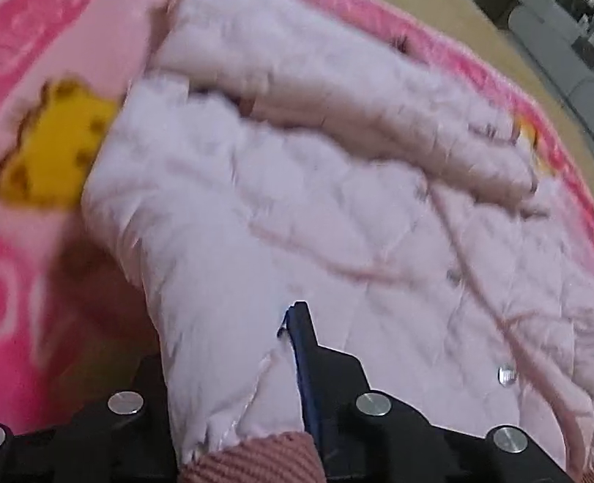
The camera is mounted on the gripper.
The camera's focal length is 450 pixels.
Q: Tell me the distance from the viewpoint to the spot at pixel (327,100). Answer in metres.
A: Around 0.367 m.
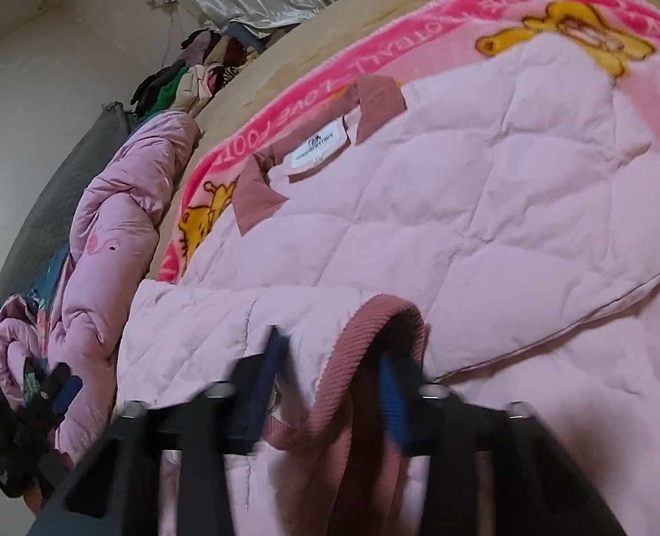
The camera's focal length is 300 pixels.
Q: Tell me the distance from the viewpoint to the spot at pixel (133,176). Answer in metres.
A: Around 0.713 m.
